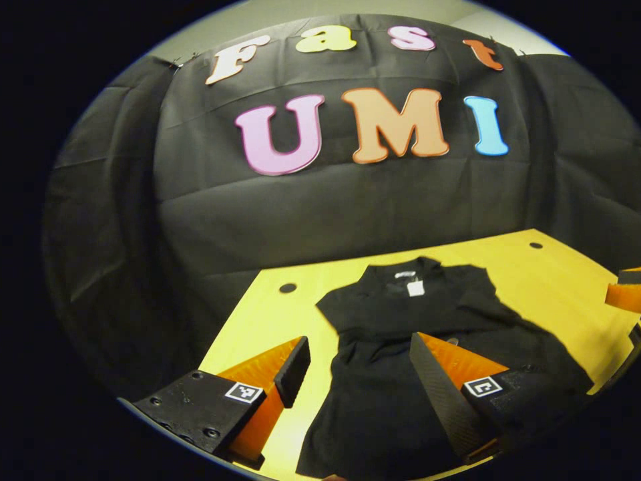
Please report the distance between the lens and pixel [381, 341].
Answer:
The depth is 29.1 centimeters.
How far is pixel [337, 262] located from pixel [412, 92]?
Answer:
Around 68.8 centimeters, point to point.
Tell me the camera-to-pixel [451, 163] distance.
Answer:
About 55.1 centimeters from the camera.
